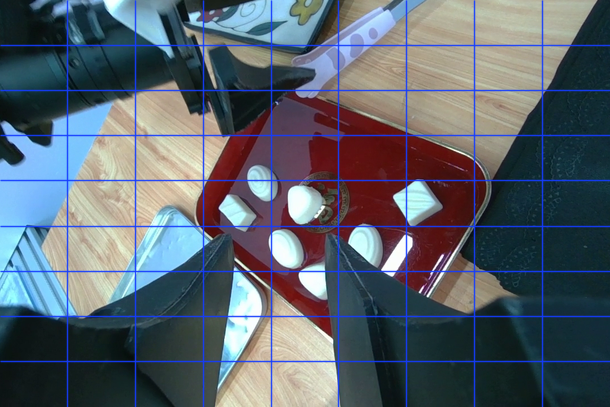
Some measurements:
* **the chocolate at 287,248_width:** 2.8 cm
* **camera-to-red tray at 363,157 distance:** 30.9 cm
